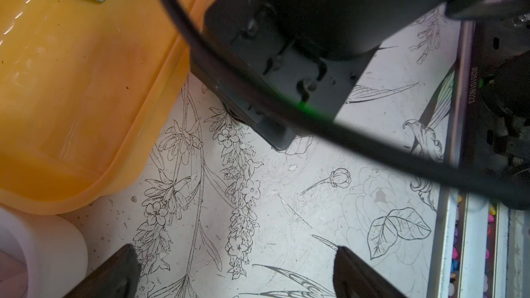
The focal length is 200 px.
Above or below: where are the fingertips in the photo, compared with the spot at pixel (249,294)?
above

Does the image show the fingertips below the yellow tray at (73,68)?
yes

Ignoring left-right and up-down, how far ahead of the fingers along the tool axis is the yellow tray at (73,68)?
0.171 m

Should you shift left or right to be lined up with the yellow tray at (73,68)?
left

